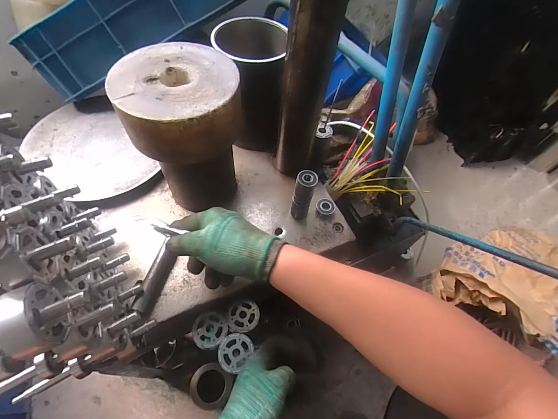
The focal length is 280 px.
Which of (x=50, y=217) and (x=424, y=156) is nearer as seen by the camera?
(x=50, y=217)

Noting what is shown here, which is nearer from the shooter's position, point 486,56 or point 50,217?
point 50,217

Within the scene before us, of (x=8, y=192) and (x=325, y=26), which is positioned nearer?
(x=8, y=192)

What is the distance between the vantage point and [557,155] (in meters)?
1.207

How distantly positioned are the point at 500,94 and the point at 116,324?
1.382 metres

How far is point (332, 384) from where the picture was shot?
75.4 centimetres

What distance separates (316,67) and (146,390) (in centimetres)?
82.1

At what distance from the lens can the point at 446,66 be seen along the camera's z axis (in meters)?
1.368

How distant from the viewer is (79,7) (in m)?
0.475

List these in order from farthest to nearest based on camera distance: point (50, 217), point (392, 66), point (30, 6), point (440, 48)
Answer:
point (30, 6) → point (392, 66) → point (440, 48) → point (50, 217)

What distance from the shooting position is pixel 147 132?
1.004ft

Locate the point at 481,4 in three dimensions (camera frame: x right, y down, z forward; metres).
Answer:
(0.869, -0.880, 1.216)

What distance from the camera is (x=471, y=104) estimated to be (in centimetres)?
120.5

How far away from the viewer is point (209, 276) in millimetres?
370

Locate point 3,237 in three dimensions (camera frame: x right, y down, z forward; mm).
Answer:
(-208, 21, 214)

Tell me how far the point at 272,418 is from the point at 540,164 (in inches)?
62.64

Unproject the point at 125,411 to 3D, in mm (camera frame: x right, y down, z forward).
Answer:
(-377, 496, 695)

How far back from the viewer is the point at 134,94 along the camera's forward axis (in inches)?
12.18

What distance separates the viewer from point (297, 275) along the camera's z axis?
0.311 m

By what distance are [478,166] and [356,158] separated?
96.1 cm

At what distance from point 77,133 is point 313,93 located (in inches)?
17.69

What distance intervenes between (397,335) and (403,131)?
1.153 ft

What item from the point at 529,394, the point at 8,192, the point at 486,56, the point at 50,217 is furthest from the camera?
the point at 486,56
